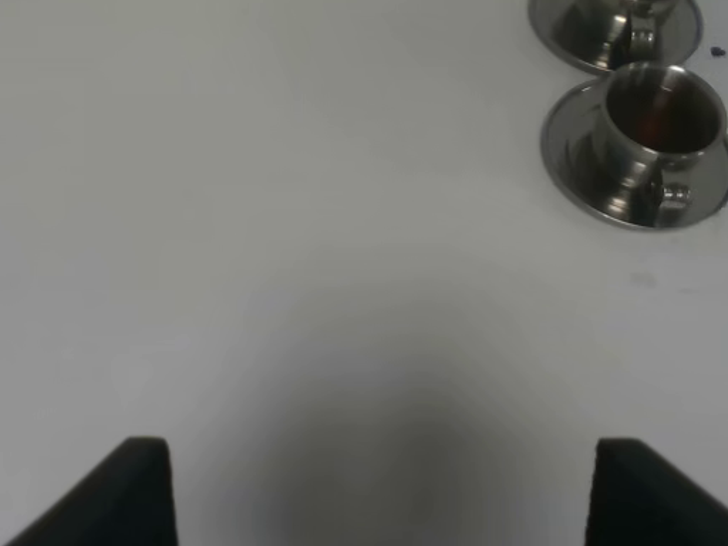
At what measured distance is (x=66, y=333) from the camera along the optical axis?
0.41 m

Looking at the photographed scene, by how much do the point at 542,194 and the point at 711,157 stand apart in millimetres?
98

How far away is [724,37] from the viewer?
557 mm

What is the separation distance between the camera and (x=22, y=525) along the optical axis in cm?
35.6

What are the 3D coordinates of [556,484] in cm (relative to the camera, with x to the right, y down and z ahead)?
(8.5, 9.3, 38.2)

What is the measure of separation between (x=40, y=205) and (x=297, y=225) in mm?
132

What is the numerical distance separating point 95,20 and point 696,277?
1.233 feet

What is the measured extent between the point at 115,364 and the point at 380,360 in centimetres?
12.3

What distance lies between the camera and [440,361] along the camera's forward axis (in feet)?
1.36

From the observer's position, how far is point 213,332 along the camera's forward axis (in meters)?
0.41

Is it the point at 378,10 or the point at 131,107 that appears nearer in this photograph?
the point at 131,107

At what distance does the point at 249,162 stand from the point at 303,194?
36mm

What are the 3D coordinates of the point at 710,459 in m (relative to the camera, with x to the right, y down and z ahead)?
(0.158, 0.085, 0.397)

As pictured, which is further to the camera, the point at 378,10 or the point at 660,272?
the point at 378,10

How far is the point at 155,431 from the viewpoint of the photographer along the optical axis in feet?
1.26

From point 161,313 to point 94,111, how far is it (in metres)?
0.14

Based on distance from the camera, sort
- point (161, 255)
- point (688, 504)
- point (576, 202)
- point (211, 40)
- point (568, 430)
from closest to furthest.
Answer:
1. point (688, 504)
2. point (568, 430)
3. point (161, 255)
4. point (576, 202)
5. point (211, 40)

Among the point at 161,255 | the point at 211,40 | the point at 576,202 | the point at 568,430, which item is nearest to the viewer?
the point at 568,430

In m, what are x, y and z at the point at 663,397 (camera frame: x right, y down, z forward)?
(0.142, 0.059, 0.413)

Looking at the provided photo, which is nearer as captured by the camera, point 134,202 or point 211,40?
point 134,202

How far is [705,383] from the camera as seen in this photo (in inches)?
16.52

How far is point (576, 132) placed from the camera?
1.585 ft

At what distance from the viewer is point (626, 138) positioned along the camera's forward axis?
427 mm
